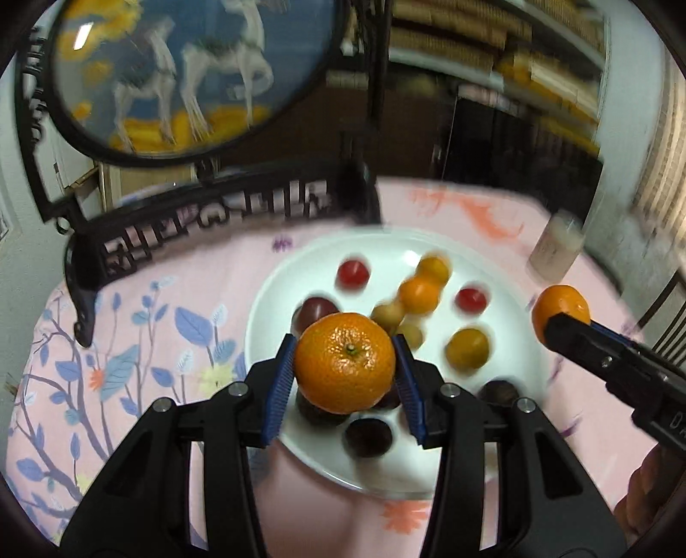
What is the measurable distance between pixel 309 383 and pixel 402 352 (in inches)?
1.58

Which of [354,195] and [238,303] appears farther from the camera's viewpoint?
[354,195]

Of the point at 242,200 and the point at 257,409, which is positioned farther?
the point at 242,200

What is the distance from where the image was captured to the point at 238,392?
0.076 metres

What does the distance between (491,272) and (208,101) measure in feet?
1.085

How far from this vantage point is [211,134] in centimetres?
20.2

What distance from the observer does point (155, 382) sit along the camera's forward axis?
0.539ft

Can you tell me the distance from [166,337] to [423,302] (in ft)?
0.762

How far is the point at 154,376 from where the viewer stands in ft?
0.548

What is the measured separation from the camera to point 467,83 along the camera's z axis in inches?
31.70

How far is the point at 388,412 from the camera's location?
0.566 feet

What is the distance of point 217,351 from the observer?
0.648 ft

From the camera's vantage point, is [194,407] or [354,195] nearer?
[194,407]

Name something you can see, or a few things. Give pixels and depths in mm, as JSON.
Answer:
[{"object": "white plate", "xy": [275, 296], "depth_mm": 215}, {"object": "counter", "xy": [172, 275], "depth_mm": 247}]

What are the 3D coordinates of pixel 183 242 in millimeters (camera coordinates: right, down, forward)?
(-201, -37, 288)

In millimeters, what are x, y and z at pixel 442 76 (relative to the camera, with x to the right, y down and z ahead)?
(416, -814, 815)

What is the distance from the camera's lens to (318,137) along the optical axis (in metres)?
0.886

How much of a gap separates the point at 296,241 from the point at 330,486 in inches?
10.15
